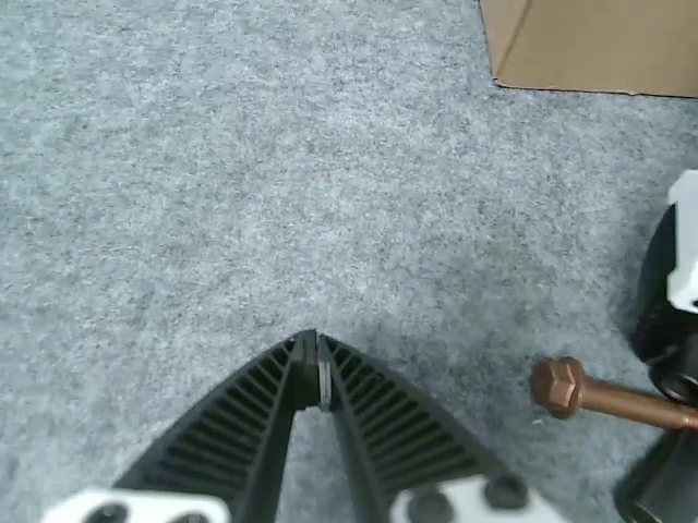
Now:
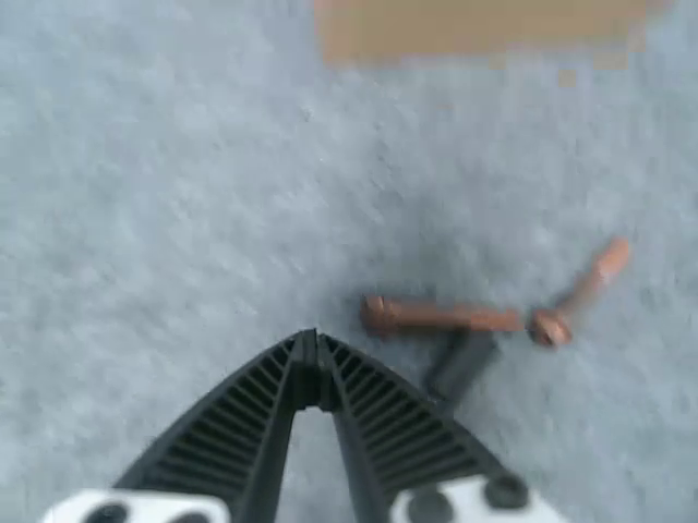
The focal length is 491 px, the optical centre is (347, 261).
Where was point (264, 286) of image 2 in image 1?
[403, 324]
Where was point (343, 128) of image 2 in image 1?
[512, 157]
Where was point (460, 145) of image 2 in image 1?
[657, 196]
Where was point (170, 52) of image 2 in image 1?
[327, 58]
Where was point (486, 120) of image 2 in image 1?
[688, 173]
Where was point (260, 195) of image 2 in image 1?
[409, 217]
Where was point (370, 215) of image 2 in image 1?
[542, 260]
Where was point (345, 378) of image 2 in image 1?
on the gripper
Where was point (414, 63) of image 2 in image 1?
[600, 101]
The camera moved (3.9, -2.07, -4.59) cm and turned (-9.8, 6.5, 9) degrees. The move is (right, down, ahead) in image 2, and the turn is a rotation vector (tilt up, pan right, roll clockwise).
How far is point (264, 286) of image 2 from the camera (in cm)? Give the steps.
Match in image 1: (403, 324)
Lens distortion: small
With the camera's turn undone = (403, 324) rotated by (9.8, -6.5, -9) degrees = (349, 235)
Disparity in x = 349 - 264 = 85 px
Pixels from centre = 349 - 347 = 2 px
Depth = (focal length × move right - pixels from centre × move ahead) / disparity = (491 × 3.9 - 2 × (-4.59)) / 85 = (1914.9 - (-9.18)) / 85 = 1924.08 / 85 = 22.6 cm
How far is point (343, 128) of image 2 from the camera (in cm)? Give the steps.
Match in image 1: (512, 157)
Lens distortion: small
With the camera's turn undone = (512, 157) rotated by (9.8, -6.5, -9) degrees = (434, 48)
Disparity in x = 434 - 343 = 91 px
Pixels from centre = 434 - 347 = 87 px
Depth = (focal length × move right - pixels from centre × move ahead) / disparity = (491 × 3.9 - 87 × (-4.59)) / 91 = (1914.9 - (-399.33)) / 91 = 2314.23 / 91 = 25.4 cm
